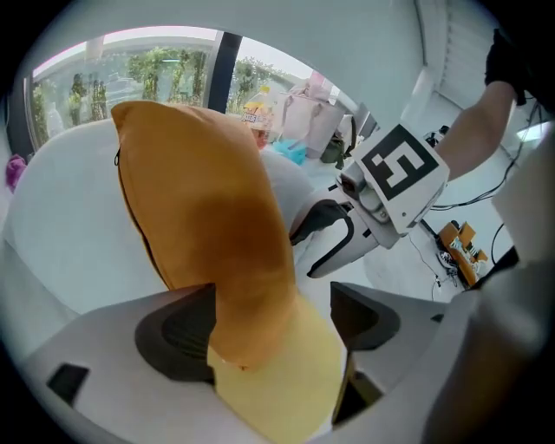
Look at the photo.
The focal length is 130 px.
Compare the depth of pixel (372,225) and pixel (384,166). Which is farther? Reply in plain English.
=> Of pixel (372,225) and pixel (384,166), the more distant from the viewpoint is pixel (372,225).
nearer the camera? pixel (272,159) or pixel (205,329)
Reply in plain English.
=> Comparing pixel (272,159) with pixel (205,329), the nearer to the camera is pixel (205,329).
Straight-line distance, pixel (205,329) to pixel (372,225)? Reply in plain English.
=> Pixel (205,329) and pixel (372,225) are 7.1 in apart.
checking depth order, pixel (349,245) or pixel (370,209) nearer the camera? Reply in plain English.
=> Out of pixel (349,245) and pixel (370,209), closest to the camera is pixel (370,209).
